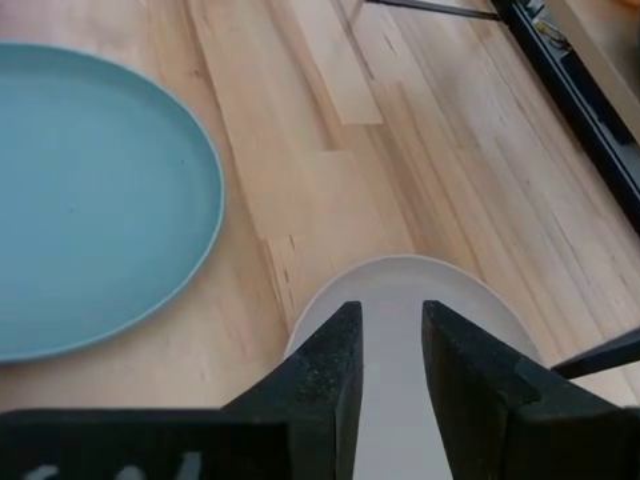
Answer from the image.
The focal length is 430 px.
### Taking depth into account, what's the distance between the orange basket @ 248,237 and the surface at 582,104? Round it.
I don't see any orange basket in this image.

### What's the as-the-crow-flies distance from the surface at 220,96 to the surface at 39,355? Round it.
20 cm.

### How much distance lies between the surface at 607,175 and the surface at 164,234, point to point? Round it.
44 cm.

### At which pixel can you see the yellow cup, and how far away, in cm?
I can't tell, because I don't see any yellow cup.

